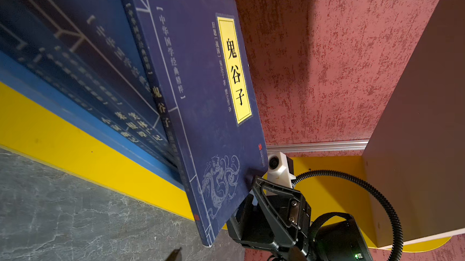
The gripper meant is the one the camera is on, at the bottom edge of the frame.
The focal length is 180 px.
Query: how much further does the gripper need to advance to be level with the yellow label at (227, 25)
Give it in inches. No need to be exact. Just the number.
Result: 6
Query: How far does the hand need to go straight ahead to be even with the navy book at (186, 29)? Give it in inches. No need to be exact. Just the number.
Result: 3
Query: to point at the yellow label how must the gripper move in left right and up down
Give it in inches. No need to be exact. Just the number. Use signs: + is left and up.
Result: (0, 4)
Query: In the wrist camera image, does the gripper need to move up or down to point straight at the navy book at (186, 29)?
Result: up
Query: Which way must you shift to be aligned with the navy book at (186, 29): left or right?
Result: left
